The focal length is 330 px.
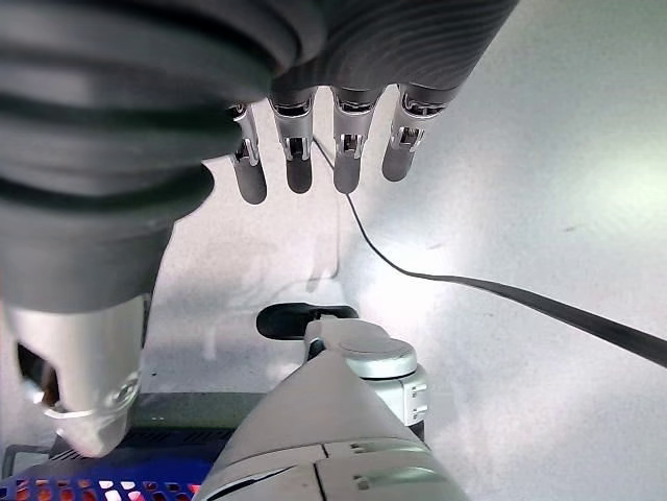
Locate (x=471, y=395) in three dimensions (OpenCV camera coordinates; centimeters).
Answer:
(29.7, 24.9, 64.3)

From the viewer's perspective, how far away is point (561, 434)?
652 millimetres

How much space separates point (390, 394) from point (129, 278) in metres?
0.256

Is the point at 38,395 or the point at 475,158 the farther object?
the point at 475,158

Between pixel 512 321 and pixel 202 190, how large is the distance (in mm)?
699

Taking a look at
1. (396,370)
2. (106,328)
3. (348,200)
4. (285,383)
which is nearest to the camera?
(106,328)

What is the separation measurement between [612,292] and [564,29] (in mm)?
497

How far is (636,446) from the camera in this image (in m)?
0.657

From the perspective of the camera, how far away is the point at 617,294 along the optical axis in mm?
632

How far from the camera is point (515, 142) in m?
0.615

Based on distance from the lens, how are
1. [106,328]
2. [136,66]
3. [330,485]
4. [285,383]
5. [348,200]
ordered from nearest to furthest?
[136,66] < [106,328] < [330,485] < [285,383] < [348,200]

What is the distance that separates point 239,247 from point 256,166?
0.448 meters

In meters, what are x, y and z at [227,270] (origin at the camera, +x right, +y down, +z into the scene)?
(-0.167, 0.009, 0.611)

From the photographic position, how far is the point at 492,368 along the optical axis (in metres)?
0.639

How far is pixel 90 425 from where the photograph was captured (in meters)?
0.088

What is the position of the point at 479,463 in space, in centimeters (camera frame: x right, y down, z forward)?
(31.9, 39.0, 65.5)

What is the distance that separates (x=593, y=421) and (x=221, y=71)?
2.901ft

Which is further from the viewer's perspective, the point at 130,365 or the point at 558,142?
the point at 558,142

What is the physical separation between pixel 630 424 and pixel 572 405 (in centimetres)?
13.3

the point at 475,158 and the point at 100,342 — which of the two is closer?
the point at 100,342

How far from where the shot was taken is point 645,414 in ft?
2.138

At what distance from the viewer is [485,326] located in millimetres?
633

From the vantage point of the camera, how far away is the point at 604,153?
2.031 ft
